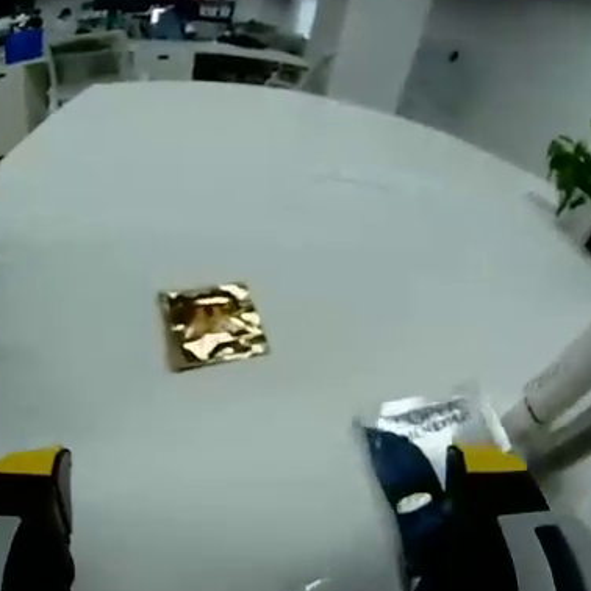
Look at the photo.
Q1. What's the grasp width for the gold sachet?
A1. 6.2 centimeters.

Q2. distance from the gold sachet at column 211, row 324 to the tube at column 524, row 418?
A2. 23.5 centimeters.

